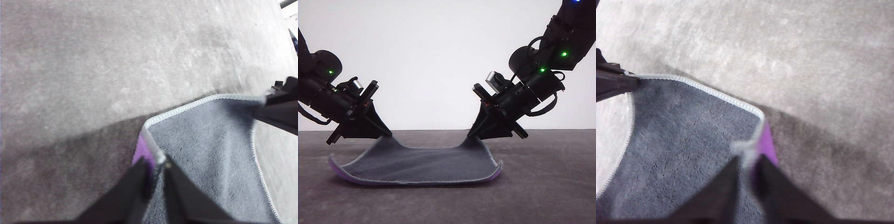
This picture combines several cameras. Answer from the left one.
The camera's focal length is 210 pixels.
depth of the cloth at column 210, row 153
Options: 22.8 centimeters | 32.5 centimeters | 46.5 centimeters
22.8 centimeters
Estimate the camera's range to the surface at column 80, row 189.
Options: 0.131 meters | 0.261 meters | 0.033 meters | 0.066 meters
0.131 meters
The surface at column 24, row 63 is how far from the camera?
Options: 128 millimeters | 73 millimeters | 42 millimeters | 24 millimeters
128 millimeters
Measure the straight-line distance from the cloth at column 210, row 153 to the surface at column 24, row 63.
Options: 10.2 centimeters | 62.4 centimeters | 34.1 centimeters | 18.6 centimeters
18.6 centimeters
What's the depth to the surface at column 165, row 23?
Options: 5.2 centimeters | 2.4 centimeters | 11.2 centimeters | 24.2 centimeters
24.2 centimeters
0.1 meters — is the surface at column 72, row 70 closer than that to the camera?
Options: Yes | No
No
